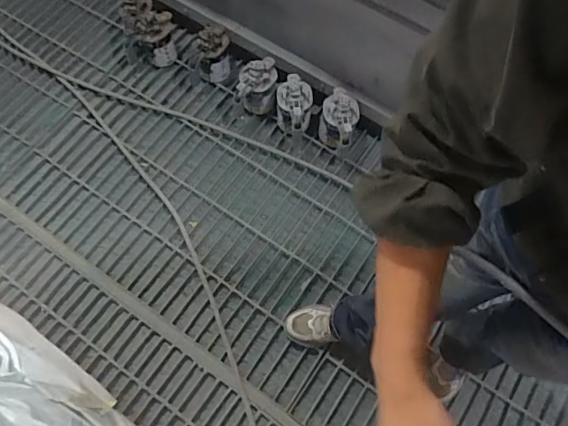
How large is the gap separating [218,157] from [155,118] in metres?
0.26

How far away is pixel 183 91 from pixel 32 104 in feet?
1.69

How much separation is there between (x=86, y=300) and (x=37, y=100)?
0.74m

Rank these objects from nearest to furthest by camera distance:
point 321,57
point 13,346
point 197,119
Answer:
point 13,346 < point 321,57 < point 197,119

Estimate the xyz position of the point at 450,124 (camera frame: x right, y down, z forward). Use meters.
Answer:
(0.127, -0.068, 0.368)

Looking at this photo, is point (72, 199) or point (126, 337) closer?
point (126, 337)

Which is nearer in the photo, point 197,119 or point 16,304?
point 16,304

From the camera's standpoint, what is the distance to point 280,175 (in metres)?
1.55

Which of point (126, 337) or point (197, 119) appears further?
point (197, 119)

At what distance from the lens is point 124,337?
134.5 cm

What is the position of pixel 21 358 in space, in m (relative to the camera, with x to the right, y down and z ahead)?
(-0.597, 0.331, 1.071)

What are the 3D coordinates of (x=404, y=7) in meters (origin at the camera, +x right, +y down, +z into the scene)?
(0.282, -0.482, 1.134)

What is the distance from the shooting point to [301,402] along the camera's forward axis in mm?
1293

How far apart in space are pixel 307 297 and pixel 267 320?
13.3 cm

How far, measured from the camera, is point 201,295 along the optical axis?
1384mm

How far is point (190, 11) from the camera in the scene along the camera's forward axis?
1674 millimetres

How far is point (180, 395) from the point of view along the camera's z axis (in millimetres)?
1285

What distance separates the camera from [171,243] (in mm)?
1446

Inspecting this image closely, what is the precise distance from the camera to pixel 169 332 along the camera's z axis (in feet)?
4.42

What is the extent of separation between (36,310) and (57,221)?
10.84 inches

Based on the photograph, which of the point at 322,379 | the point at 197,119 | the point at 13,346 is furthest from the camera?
the point at 197,119

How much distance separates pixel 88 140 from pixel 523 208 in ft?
4.60

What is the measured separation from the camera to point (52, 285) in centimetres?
138.7
